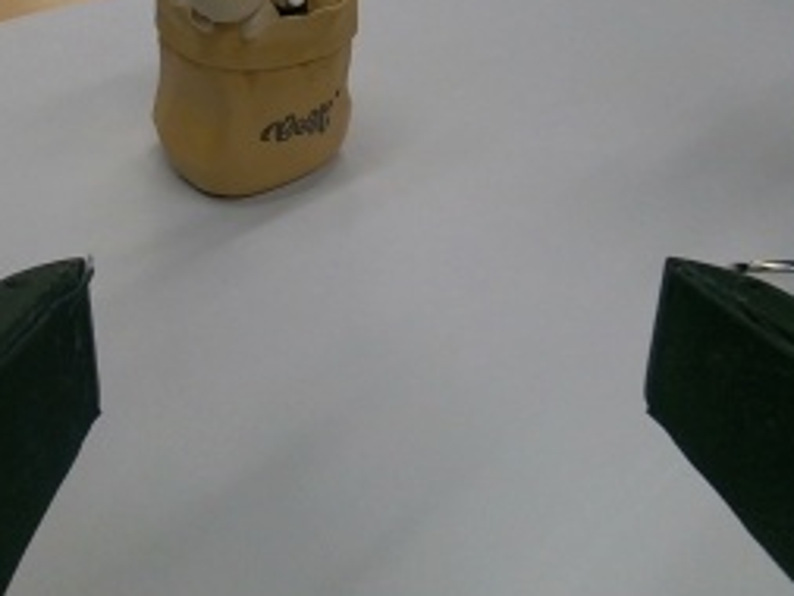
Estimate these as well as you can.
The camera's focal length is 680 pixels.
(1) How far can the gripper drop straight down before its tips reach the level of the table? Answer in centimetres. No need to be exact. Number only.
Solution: 10
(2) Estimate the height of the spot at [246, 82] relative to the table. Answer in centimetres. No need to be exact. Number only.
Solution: 6
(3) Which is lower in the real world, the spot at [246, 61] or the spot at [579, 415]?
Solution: spot at [579, 415]
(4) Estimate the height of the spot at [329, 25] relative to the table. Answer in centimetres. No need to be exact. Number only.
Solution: 7
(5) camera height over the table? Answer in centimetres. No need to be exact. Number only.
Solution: 19
